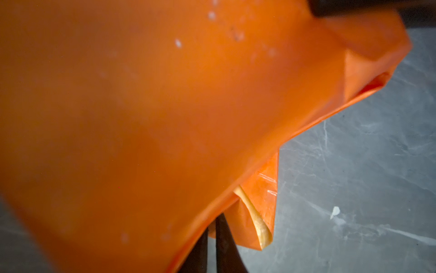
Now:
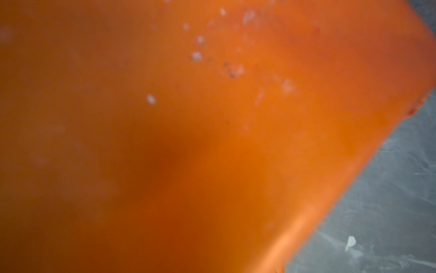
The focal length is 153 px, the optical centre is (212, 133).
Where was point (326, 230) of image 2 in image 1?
[314, 200]
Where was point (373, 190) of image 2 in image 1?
[357, 168]
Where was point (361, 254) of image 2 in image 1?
[344, 222]
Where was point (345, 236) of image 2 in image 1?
[330, 206]
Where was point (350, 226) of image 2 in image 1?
[336, 198]
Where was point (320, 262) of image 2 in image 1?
[308, 227]
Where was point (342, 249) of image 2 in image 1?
[328, 217]
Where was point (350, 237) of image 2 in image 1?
[335, 207]
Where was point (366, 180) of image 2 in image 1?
[351, 158]
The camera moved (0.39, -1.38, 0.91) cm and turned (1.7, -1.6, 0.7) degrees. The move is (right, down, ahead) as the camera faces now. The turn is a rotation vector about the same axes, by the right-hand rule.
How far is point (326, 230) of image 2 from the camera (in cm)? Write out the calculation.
Same point in image 1: (314, 200)
Lens distortion: small, but non-square pixels can throw off triangulation
Depth by eye ≈ 12.1 cm
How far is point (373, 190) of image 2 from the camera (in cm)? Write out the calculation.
Same point in image 1: (357, 168)
Lens distortion: small
Corrected for the turn = (357, 168) rotated by (-1.7, 1.6, -0.7) degrees = (367, 172)
Parallax in y = 172 - 190 = -18 px
Pixels from centre = 172 - 133 = 39 px
Depth = (focal length · move down - pixels from centre · move ahead) / parallax = (153 · (-1.38) - 39 · 0.91) / (-18) = (-211.14 - 35.49) / (-18) = -246.63 / (-18) = 13.7 cm
